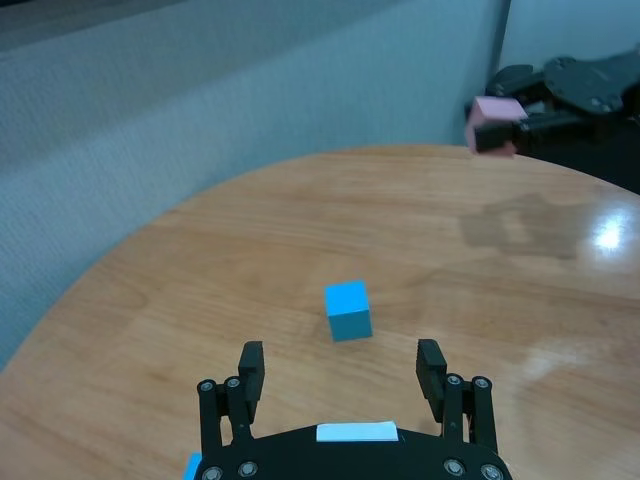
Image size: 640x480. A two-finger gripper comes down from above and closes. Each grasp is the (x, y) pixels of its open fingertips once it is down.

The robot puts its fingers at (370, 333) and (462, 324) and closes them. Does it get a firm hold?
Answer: No

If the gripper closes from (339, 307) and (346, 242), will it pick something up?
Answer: No

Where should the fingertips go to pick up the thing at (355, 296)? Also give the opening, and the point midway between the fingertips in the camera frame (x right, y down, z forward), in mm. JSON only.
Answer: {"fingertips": [[316, 323], [383, 313]], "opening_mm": 52, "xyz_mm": [26, 57, 300]}

